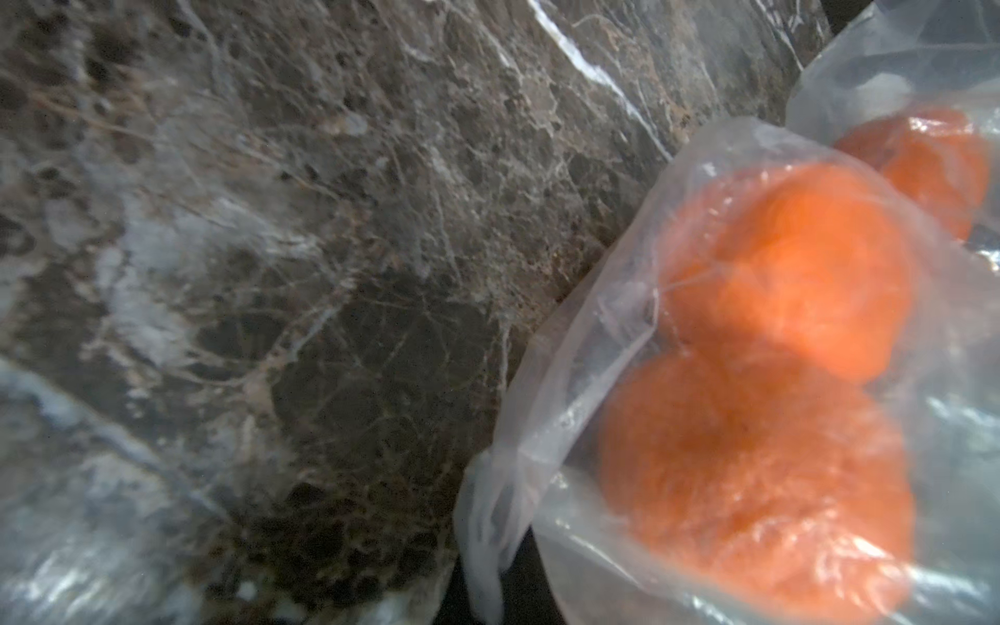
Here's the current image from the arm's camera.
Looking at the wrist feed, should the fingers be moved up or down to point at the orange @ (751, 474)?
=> Up
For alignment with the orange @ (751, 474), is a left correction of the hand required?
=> No
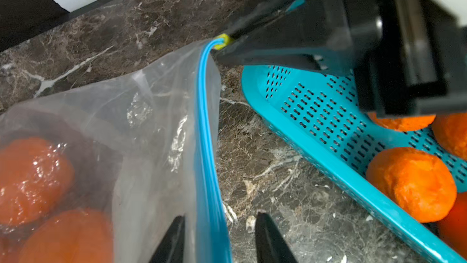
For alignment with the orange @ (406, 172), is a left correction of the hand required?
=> No
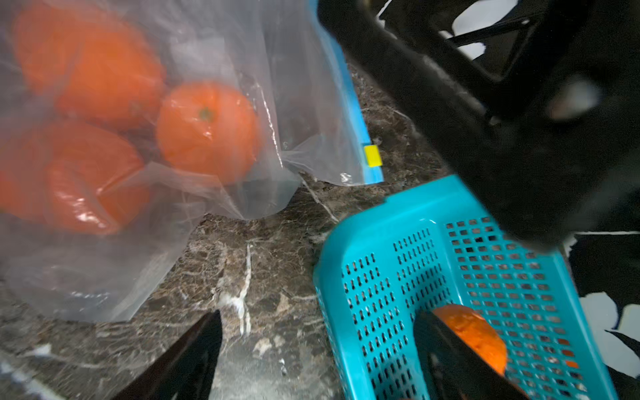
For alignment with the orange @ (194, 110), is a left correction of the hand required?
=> Yes
